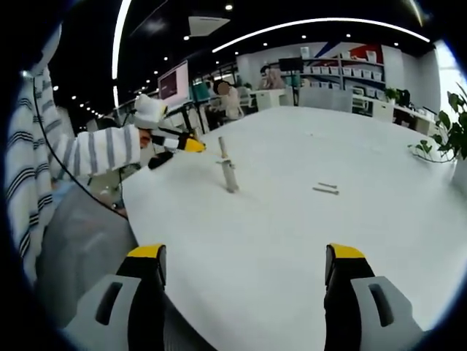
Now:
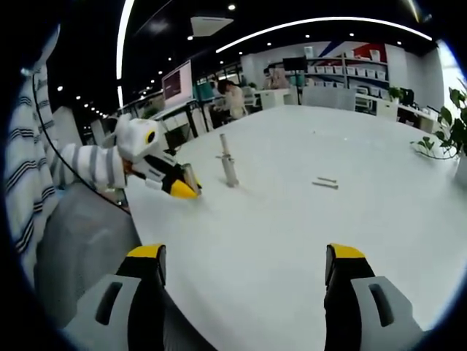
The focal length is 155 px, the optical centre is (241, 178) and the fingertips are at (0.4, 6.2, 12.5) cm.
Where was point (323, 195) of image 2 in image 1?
[323, 200]
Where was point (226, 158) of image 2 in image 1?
[227, 164]
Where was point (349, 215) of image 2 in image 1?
[348, 220]
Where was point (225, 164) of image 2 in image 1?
[225, 169]
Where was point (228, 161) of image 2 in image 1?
[229, 167]
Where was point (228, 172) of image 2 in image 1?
[228, 177]
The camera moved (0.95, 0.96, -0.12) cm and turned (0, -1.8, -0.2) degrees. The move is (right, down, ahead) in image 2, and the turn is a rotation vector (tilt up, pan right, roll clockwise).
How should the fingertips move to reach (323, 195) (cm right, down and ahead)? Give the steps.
Match in image 1: (323, 200)
Lens distortion: too large to triangulate
Estimated depth ≈ 24.3 cm
Right of the camera ≈ 14.5 cm
Down from the camera ≈ 3.0 cm
Offset = (right, down, depth) - fingertips = (14.5, 3.0, 24.3) - (0.4, 6.2, 12.5) = (14.1, -3.2, 11.8) cm
If I closed now, would that point be between the fingertips? no
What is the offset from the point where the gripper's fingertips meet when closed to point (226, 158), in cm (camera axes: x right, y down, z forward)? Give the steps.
Match in image 1: (227, 164)
Lens distortion: small
With the camera's turn undone = (227, 164) rotated by (0, 1.8, 0.2) degrees = (232, 164)
Parallax in x = 232 - 226 = 6 px, too small to triangulate
Estimated depth ≈ 28.3 cm
Right of the camera = (x - centre x) * depth / focal length = (226 - 241) * 28.3 / 155 = -2.7 cm
Down from the camera = (y - centre y) * depth / focal length = (158 - 178) * 28.3 / 155 = -3.7 cm
Offset = (right, down, depth) - fingertips = (-2.7, -3.7, 28.3) - (0.4, 6.2, 12.5) = (-3.1, -9.9, 15.8) cm
If I closed now, would that point be between the fingertips? no
